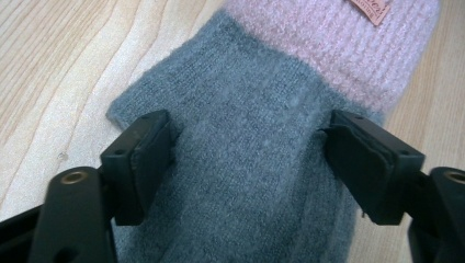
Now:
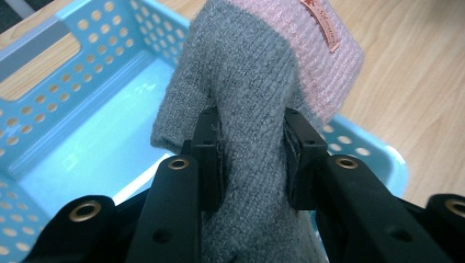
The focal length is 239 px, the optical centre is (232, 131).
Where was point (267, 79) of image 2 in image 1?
moved
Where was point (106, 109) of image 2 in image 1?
out of view
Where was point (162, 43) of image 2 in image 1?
out of view
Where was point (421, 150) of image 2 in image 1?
out of view
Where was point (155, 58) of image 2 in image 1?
out of view
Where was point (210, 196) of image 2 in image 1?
on the gripper
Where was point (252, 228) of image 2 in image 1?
moved
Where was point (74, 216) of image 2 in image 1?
on the gripper
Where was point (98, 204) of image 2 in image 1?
on the gripper
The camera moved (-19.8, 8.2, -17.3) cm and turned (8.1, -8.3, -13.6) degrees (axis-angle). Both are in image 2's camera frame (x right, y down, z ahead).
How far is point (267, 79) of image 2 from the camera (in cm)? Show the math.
In image 1: it moved, so can't triangulate
Depth ~ 9.3 cm
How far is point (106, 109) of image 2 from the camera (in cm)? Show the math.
In image 1: out of view, so can't triangulate
Depth ~ 26.5 cm
